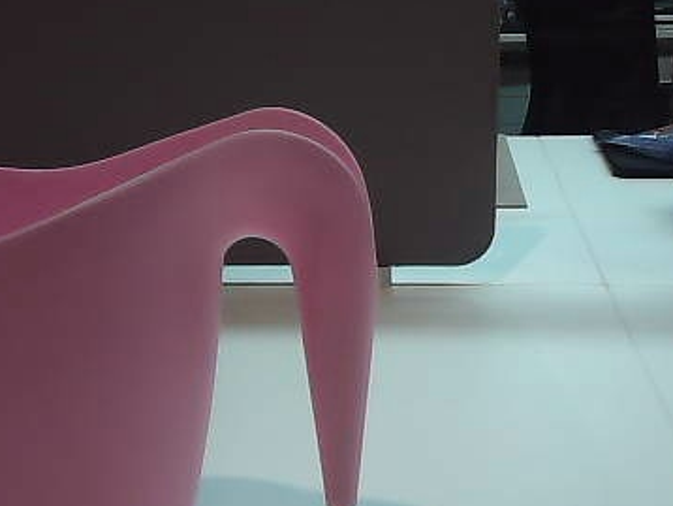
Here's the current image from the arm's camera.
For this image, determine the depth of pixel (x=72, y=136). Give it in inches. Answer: Estimated at 29.0 inches.
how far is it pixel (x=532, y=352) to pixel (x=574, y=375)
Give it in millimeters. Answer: 44 millimeters or so.
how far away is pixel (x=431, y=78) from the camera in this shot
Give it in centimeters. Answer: Roughly 68.7 centimeters.
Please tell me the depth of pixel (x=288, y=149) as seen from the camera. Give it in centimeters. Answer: Close to 29.2 centimeters.
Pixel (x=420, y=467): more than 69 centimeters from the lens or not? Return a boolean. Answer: false
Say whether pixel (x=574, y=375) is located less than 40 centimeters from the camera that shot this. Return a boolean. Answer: false
